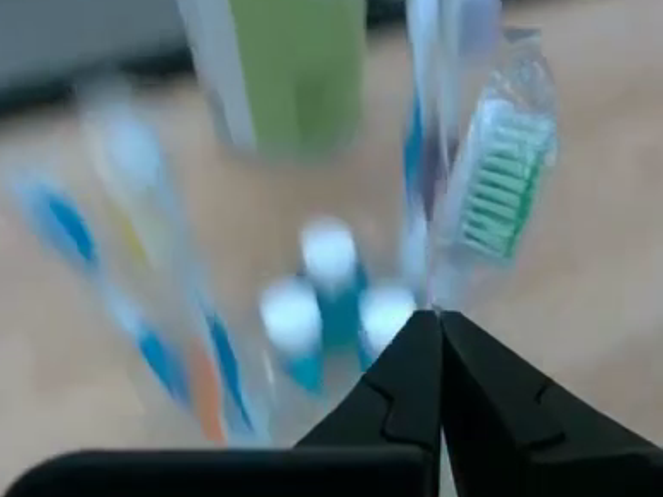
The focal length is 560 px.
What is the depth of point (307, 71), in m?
0.32
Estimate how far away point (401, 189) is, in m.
0.36
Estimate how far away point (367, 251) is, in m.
0.34
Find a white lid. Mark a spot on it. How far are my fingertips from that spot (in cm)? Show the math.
Where the fingertips would meet: at (434, 330), depth ≈ 11.0 cm
White lid: at (288, 299), depth ≈ 21.1 cm
Forward = object depth - fingertip depth = 21.1 - 11.0 = 10.1 cm
Right of the fingertips ≈ -4.6 cm
Down from the fingertips ≈ 0.6 cm
Distance = √(forward² + right² + down²) = √(10.1² + (-4.6)² + 0.6²) = 11.1 cm
